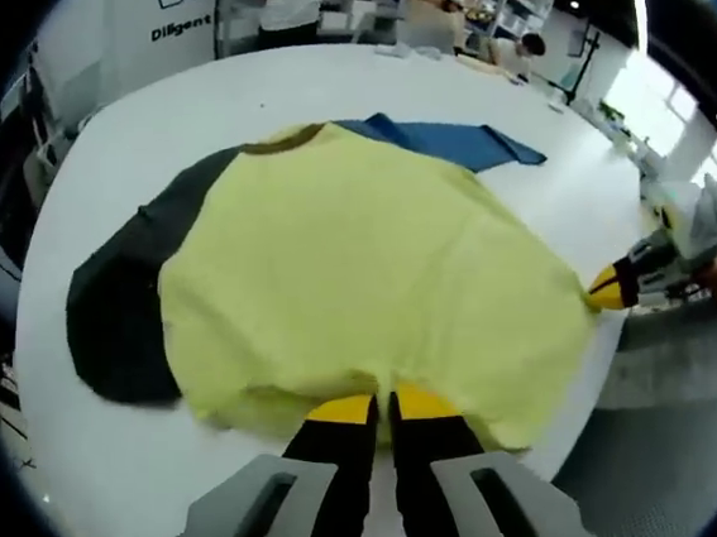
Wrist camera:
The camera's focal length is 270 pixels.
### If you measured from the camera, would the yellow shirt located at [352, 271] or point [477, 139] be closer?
yellow shirt located at [352, 271]

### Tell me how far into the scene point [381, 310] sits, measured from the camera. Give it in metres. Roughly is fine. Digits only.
0.19

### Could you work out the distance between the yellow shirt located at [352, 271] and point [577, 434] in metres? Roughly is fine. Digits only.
0.25

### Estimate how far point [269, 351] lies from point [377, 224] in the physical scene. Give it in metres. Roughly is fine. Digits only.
0.14

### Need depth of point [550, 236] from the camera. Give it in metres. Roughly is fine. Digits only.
0.27

